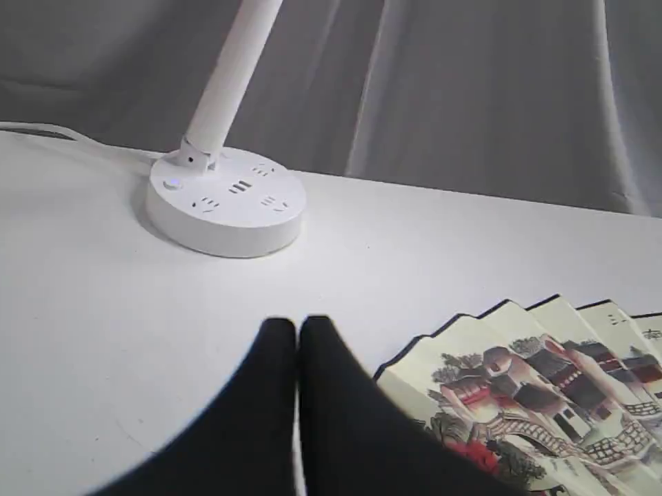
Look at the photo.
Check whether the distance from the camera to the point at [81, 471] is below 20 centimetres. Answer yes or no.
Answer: No.
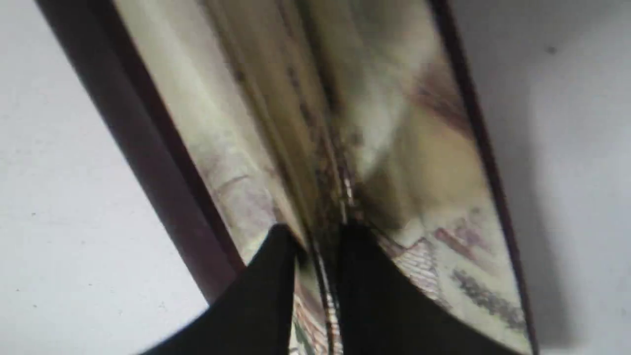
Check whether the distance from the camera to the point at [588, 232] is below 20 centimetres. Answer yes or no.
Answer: Yes.
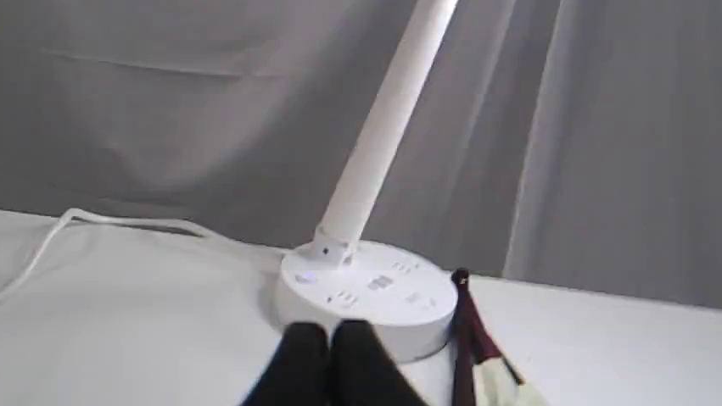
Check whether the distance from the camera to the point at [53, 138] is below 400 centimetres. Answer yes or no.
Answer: Yes.
